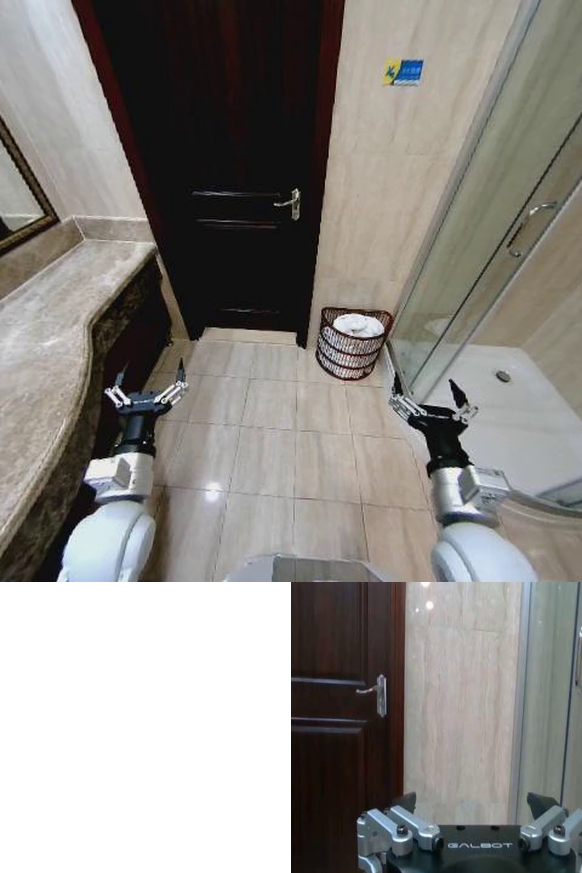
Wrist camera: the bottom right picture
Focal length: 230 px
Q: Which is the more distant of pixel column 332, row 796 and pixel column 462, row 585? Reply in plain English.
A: Looks like pixel column 332, row 796.
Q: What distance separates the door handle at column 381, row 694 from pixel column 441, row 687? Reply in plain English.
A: Roughly 11.5 in.
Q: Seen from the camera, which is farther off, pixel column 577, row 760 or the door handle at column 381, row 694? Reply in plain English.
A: The door handle at column 381, row 694.
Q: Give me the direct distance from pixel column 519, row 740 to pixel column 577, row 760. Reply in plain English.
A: About 15.4 in, straight-line.
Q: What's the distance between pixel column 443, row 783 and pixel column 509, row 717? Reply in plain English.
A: It comes to 15.0 in.
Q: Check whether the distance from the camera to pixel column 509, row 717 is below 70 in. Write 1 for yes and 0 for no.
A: 1
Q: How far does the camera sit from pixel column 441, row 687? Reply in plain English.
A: It's 41.0 in away.
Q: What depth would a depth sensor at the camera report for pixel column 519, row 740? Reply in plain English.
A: 40.7 in or so.
